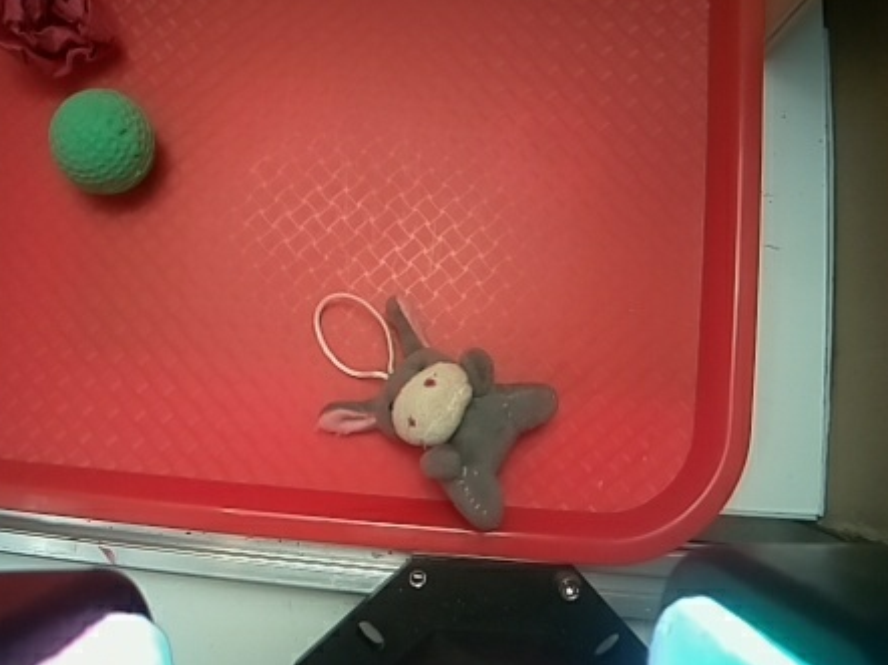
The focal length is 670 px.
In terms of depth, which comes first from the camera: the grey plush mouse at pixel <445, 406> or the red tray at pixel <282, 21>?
The grey plush mouse is closer.

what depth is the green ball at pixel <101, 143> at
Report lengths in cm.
About 25.0cm.

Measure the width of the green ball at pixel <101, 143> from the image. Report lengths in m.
0.041m or so.

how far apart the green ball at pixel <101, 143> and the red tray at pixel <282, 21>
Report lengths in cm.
Roughly 10.0cm in a straight line.

